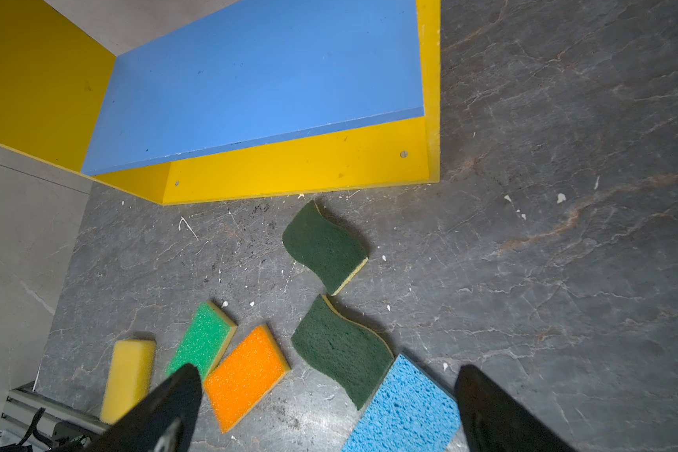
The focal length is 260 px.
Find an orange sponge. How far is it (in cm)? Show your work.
Position in the image: (254, 367)
Edge pixels: (213, 409), (277, 344)
Size in pixels = sqrt((277 - 213)^2 + (409 - 344)^2) = 91 px
Actual size: about 11.8 cm
Distance = focal length * actual size / size in pixels = 260 * 11.8 / 91 = 33.7 cm
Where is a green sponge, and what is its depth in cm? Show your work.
Position in the image: (341, 348)
Edge pixels: (302, 319), (380, 381)
Size in pixels = sqrt((380 - 302)^2 + (381 - 319)^2) = 100 px
Actual size: about 11.1 cm
Distance = focal length * actual size / size in pixels = 260 * 11.1 / 100 = 28.9 cm
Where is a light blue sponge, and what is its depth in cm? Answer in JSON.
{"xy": [409, 423], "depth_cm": 26.8}
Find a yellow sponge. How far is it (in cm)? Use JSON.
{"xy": [128, 382], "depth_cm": 41.3}
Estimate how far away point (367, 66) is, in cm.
23.8
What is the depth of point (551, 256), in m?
0.27
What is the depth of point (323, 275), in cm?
33.8
